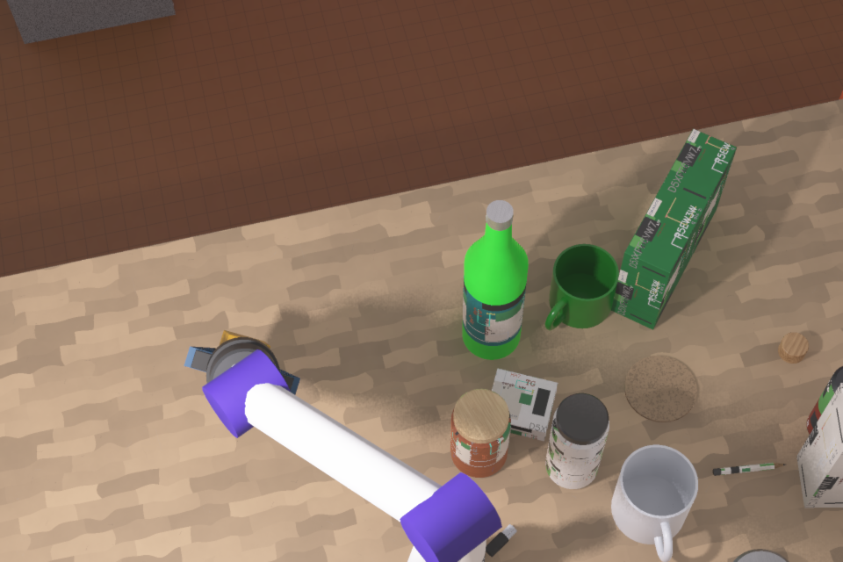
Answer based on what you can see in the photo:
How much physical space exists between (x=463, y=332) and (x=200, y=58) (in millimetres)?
1607

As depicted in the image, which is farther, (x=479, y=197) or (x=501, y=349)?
(x=479, y=197)

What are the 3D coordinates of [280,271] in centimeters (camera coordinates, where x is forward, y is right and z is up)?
(184.4, -18.9, 1.2)

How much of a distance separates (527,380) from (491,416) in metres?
0.139

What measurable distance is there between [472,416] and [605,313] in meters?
0.278

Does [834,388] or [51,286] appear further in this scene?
[51,286]

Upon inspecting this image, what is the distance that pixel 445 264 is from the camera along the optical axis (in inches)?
72.69

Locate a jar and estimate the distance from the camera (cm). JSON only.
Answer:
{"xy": [577, 441], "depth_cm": 155.9}

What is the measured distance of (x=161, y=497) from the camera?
169.2cm

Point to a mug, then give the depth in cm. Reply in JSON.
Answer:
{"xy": [582, 287], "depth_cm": 182.2}

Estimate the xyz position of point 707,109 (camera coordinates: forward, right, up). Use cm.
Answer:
(307.9, 63.8, 38.3)

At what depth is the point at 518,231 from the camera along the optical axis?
187.0 cm

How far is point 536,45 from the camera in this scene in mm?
3172

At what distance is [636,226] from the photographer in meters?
1.871

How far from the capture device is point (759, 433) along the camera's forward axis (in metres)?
1.723

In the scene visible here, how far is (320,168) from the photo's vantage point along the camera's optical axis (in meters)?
3.015

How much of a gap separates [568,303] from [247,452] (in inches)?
17.55

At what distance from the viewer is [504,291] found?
1619mm

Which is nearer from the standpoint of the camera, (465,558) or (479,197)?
(465,558)
